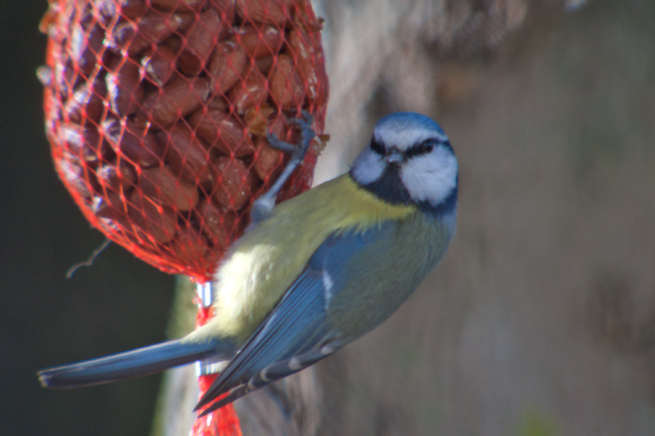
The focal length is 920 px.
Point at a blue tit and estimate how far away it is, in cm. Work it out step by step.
Location: (313, 266)
Opposite edges: (51, 387), (454, 158)
Size in pixels = √((454 − 51)² + (387 − 158)²) = 464 px
Real size ≈ 11.0 cm
Depth = focal length × real size / size in pixels = 920 × 11.0 / 464 = 21.8 cm
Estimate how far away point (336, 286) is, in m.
0.217
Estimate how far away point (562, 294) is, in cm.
26.2
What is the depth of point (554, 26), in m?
0.255
